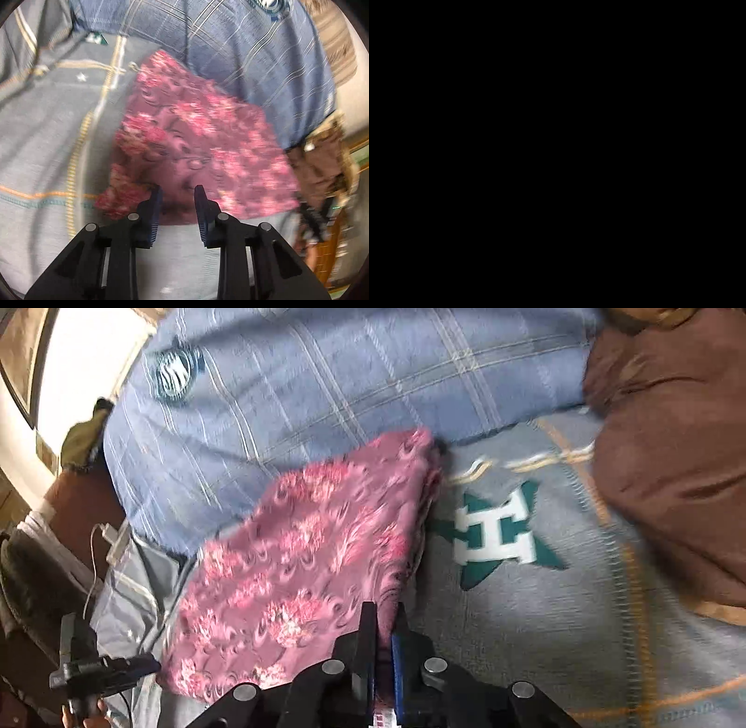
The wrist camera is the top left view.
* **depth reading for the spot at (x=153, y=215):** 80 mm
* **deeper object, the spot at (x=199, y=204) vs the spot at (x=296, y=171):** the spot at (x=296, y=171)
* **the spot at (x=301, y=182) depth from viewpoint:** 429 mm
* **camera-to-spot at (x=288, y=100) distance:** 374 mm
